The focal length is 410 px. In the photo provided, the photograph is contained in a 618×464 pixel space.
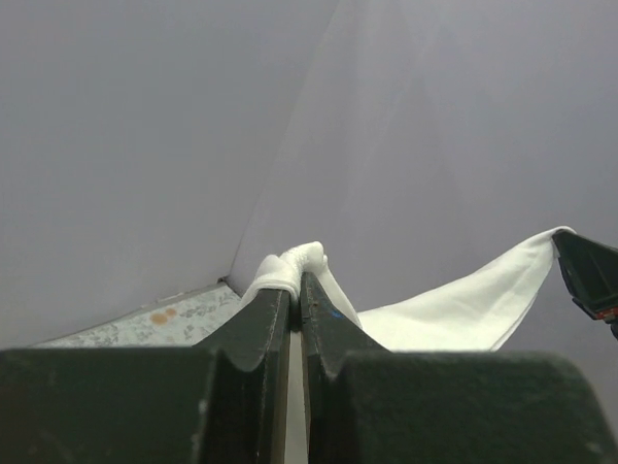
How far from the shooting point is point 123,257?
0.85 meters

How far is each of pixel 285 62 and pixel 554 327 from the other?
760mm

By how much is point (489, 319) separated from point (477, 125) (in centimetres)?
51.3

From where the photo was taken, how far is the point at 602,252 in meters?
0.41

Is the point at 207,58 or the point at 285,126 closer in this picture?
the point at 207,58

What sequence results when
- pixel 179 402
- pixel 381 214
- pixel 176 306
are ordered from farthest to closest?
1. pixel 176 306
2. pixel 381 214
3. pixel 179 402

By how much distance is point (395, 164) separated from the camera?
0.88m

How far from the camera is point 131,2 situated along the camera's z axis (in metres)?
0.59

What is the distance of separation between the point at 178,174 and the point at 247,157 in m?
0.20

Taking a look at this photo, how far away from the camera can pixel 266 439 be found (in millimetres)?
63

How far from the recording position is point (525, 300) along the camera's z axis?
1.297ft

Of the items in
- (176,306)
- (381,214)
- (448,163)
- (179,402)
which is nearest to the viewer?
(179,402)

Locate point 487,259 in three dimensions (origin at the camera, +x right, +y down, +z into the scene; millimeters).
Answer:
(350, 53, 797)

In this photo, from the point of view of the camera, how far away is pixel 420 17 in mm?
803

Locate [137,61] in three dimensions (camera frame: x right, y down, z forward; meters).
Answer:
(-0.278, -0.276, 0.642)

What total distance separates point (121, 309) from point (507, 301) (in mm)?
843

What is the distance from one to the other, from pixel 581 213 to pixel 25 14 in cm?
88.9

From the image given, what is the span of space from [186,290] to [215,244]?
15.1 cm

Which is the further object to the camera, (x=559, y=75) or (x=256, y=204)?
(x=256, y=204)

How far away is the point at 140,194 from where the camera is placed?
31.24 inches

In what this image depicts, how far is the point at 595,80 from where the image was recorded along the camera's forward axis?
2.170 feet

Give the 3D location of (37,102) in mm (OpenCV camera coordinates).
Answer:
(-389, -185, 562)

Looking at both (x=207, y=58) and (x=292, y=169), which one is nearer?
(x=207, y=58)
